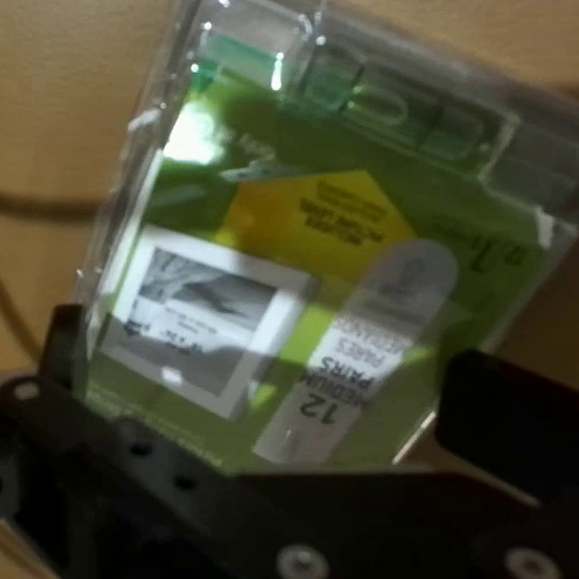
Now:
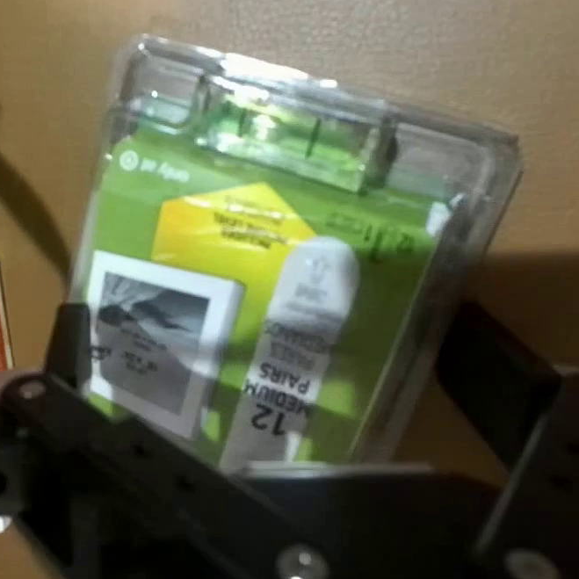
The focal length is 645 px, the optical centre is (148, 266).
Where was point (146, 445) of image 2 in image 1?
on the gripper
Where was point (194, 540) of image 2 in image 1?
on the gripper
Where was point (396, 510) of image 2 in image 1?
on the gripper
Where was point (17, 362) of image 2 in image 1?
out of view
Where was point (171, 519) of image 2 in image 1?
on the gripper
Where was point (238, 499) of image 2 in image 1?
on the gripper
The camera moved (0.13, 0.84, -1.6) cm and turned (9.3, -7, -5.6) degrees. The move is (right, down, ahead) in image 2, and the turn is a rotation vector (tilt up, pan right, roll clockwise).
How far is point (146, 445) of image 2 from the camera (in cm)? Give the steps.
Match in image 1: it moves with the camera, so can't triangulate
Estimated depth ≈ 9.3 cm
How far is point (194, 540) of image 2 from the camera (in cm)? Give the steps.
Match in image 1: it moves with the camera, so can't triangulate
Estimated depth ≈ 7.5 cm
